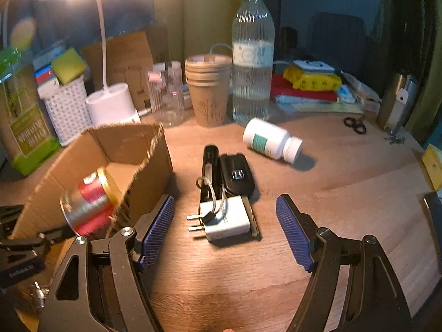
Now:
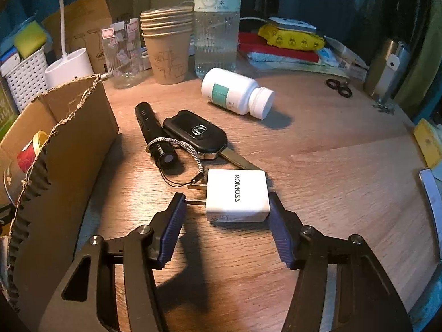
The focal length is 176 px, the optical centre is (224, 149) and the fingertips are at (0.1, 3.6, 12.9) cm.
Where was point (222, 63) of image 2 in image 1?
[256, 108]
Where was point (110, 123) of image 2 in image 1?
[167, 164]
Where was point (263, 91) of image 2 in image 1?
[295, 140]
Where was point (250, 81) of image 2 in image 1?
[284, 132]
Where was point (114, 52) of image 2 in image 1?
[160, 94]
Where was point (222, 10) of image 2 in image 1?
[259, 66]
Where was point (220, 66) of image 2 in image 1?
[255, 113]
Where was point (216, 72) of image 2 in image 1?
[256, 122]
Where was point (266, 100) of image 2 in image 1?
[297, 148]
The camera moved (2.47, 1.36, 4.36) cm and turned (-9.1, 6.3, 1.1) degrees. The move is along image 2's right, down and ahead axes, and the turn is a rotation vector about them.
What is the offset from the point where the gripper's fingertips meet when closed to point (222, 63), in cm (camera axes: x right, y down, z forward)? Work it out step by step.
Same point in image 1: (256, 108)
Lens distortion: too large to triangulate
Depth ≈ 22.6 cm
Right of the camera ≈ -0.3 cm
Down from the camera ≈ -12.1 cm
From the fingertips = (right, down, depth) - fingertips = (-0.3, -12.1, 22.6) - (0.1, 3.6, 12.9) = (-0.4, -15.7, 9.7) cm
If I closed now, would that point be between the fingertips? no
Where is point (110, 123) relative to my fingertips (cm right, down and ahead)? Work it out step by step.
Same point in image 1: (167, 164)
Lens distortion: too large to triangulate
Depth ≈ 14.1 cm
Right of the camera ≈ -11.0 cm
Down from the camera ≈ -2.4 cm
From the fingertips = (right, down, depth) - fingertips = (-11.0, -2.4, 14.1) - (0.1, 3.6, 12.9) = (-11.1, -6.0, 1.2) cm
If I closed now, would that point be between the fingertips? no
